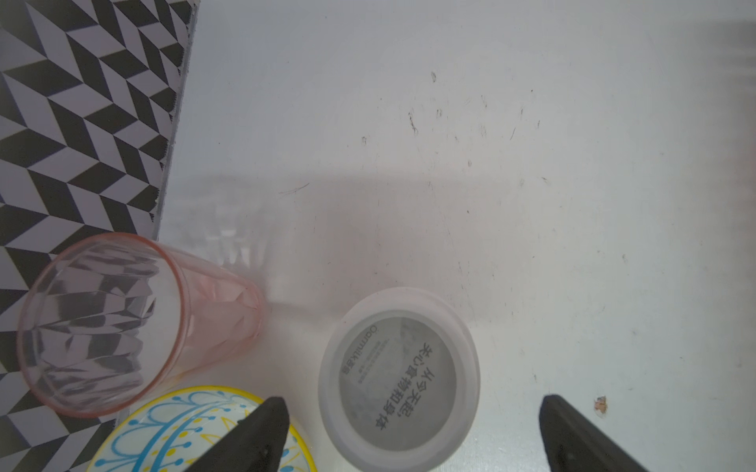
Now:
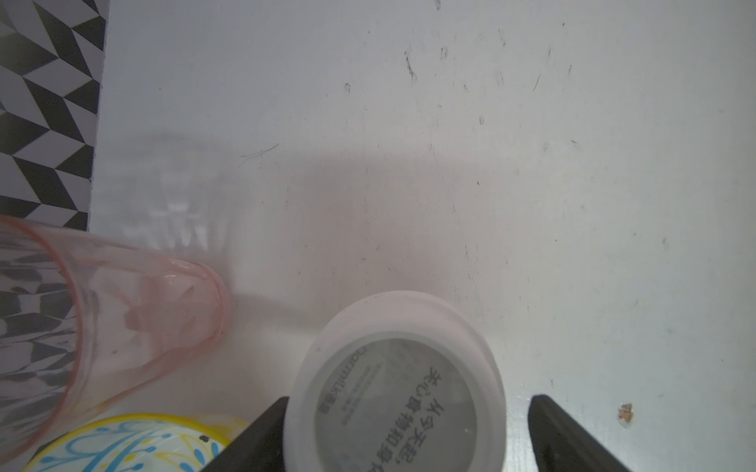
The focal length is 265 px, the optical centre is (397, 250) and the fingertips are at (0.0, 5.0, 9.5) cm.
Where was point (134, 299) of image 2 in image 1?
[211, 296]
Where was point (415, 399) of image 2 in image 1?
[413, 368]
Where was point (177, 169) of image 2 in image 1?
[229, 203]
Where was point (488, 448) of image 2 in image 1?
[462, 406]
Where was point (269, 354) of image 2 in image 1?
[296, 352]
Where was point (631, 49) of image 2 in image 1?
[587, 110]
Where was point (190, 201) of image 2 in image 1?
[237, 228]
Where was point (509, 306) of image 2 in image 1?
[496, 310]
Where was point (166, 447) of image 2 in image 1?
[224, 416]
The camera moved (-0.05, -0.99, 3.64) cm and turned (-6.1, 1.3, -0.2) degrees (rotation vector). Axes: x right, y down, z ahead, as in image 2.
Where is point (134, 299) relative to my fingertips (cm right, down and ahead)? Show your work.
Same point in image 1: (211, 296)
Lens distortion: small
With the camera's turn undone = (211, 296) rotated by (6.1, -1.3, 0.2) degrees = (204, 267)
Shift in x = 204 - 134 = 70 px
Pixels from centre = 204 - 397 = -193 px
Depth = (focal length * move right - pixels from centre * move ahead) / shift = (265 * (-0.05) - (-193) * 3.64) / 70 = (-13.25 - (-702.52)) / 70 = 689.27 / 70 = 9.8 cm
Right of the camera: about -9.8 cm
Down from the camera: about 1.7 cm
Offset = (right, down, depth) - fingertips = (-9.8, 1.7, 9.8) - (0.0, 5.0, 9.5) = (-9.8, -3.3, 0.3) cm
Between the fingers? no
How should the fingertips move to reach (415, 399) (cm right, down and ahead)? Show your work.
Same point in image 1: (413, 368)
Lens distortion: small
With the camera's turn undone = (413, 368) rotated by (6.1, -1.3, 0.2) degrees = (406, 336)
Shift in y = 336 - 399 = -63 px
Pixels from centre = 336 - 250 = 86 px
Depth = (focal length * move down - pixels from centre * move ahead) / shift = (265 * (-0.99) - 86 * 3.64) / (-63) = (-262.35 - 313.04) / (-63) = -575.39 / (-63) = 9.1 cm
Right of the camera: about 0.6 cm
Down from the camera: about 4.8 cm
Offset = (right, down, depth) - fingertips = (0.6, 4.8, 9.1) - (0.0, 5.0, 9.5) = (0.6, -0.2, -0.4) cm
Between the fingers? yes
